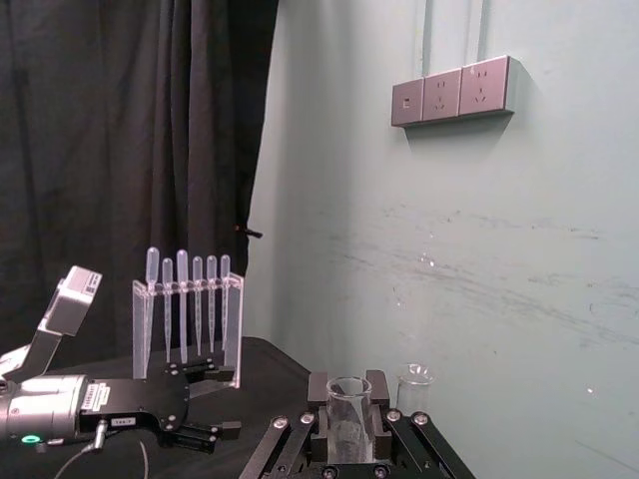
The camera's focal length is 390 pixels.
[request] Estimate how far from the lens the spot at <435, 306> is.
A) 1404 mm
B) 837 mm
[reply] B)
[request] Estimate how far from the lens the spot at <435, 245> is.
A) 3363 mm
B) 1675 mm
C) 6749 mm
D) 835 mm
[reply] D)
[request] Estimate how far from the lens the spot at <280, 36> is.
A) 2260 mm
B) 1356 mm
C) 3766 mm
[reply] B)
[request] Estimate how far from the lens the spot at <246, 166> is.
A) 1263 mm
B) 9061 mm
C) 2436 mm
D) 4698 mm
[reply] A)
[request] Estimate how far from the lens the spot at <98, 108> is.
A) 538 mm
B) 765 mm
C) 1087 mm
D) 1547 mm
[reply] C)
[request] Estimate how far from the lens the spot at <413, 245> is.
A) 1756 mm
B) 1246 mm
C) 2475 mm
D) 884 mm
[reply] D)
[request] Give me the depth of the spot at <196, 458>.
A) 491 mm
B) 710 mm
C) 1025 mm
[reply] A)
[request] How far is the spot at <280, 36> located from the spot at <98, 108>?
A) 646 mm
B) 1343 mm
C) 311 mm
[reply] A)
